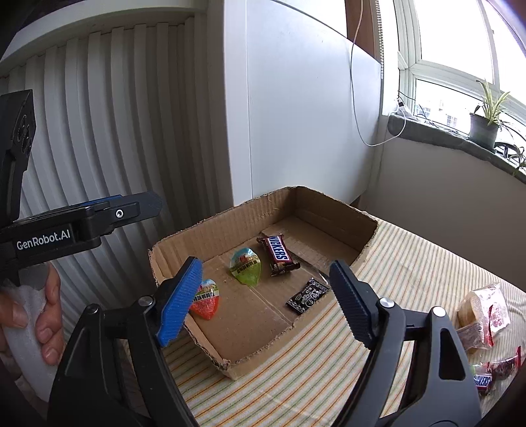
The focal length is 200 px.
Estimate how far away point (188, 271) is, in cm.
9.5
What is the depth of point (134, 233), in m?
0.326
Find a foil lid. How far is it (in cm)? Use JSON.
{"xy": [247, 267], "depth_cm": 24.0}
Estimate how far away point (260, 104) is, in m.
0.254
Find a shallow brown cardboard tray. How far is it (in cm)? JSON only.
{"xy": [332, 210], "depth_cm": 30.1}
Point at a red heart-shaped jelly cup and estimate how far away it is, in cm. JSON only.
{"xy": [204, 301], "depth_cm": 19.3}
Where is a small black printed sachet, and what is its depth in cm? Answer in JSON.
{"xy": [307, 295], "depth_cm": 21.5}
